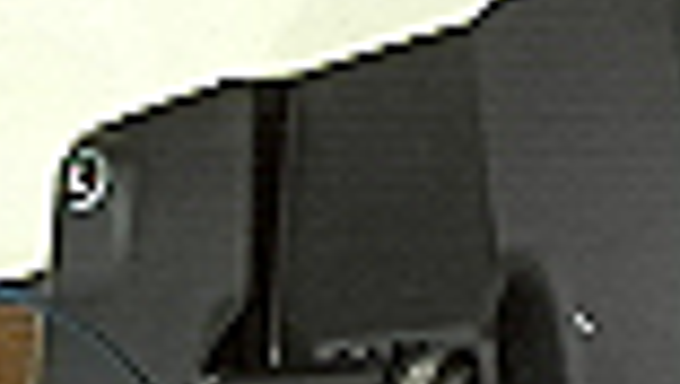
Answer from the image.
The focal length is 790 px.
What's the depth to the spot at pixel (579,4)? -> ~486 mm.
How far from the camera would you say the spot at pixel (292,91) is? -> ~656 mm.
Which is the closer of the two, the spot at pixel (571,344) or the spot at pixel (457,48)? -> The spot at pixel (571,344).
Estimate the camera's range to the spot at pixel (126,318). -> ~643 mm.
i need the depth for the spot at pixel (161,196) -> ~652 mm.
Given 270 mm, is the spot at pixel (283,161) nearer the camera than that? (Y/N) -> N.
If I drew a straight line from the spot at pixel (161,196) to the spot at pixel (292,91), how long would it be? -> ~136 mm.
